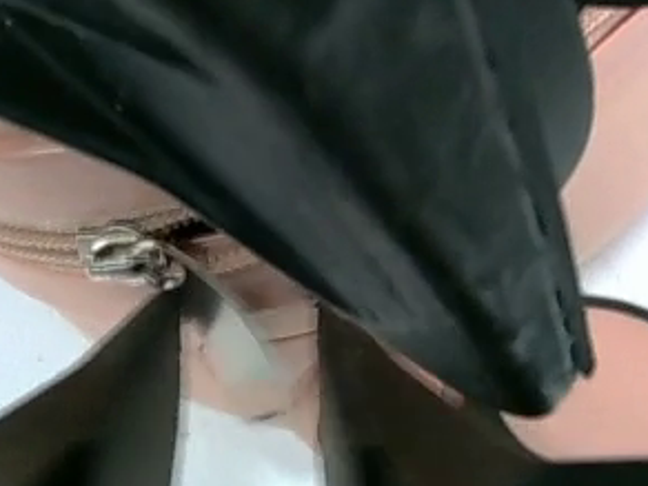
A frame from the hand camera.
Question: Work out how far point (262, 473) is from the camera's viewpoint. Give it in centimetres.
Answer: 23.8

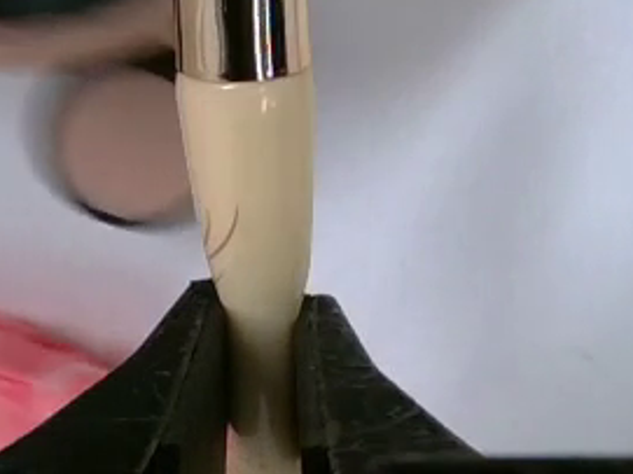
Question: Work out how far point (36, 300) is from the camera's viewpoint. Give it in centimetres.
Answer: 34.0

